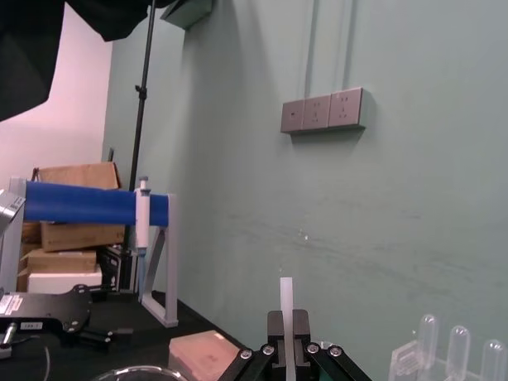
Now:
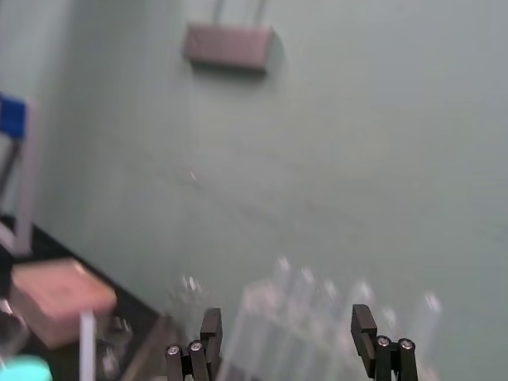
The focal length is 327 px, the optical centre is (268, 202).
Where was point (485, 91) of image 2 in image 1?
out of view
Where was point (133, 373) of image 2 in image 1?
out of view
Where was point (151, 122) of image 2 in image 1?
[262, 194]
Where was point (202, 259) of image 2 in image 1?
[326, 322]
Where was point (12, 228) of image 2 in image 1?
[163, 302]
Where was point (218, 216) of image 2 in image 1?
[337, 275]
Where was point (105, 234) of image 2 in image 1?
[232, 303]
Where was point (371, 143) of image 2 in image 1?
[496, 176]
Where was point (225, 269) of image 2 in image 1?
[352, 331]
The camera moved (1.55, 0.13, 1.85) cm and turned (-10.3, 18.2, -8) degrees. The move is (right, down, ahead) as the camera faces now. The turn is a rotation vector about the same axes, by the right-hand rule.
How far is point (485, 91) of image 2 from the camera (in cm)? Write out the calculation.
Match in image 1: out of view, so can't triangulate
Depth by eye ≈ 55.9 cm
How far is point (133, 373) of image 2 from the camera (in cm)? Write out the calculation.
Match in image 1: out of view, so can't triangulate
Depth by eye ≈ 32.8 cm
